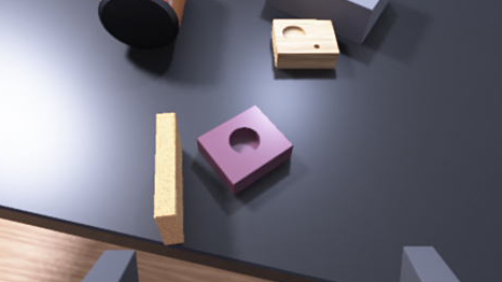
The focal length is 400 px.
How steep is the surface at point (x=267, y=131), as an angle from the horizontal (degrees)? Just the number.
0
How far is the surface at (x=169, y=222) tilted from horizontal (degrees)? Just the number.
90
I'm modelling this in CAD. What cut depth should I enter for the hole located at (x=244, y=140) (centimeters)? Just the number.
1
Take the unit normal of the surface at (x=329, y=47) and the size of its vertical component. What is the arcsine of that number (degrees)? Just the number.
87
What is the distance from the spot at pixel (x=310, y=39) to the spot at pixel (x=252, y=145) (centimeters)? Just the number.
13
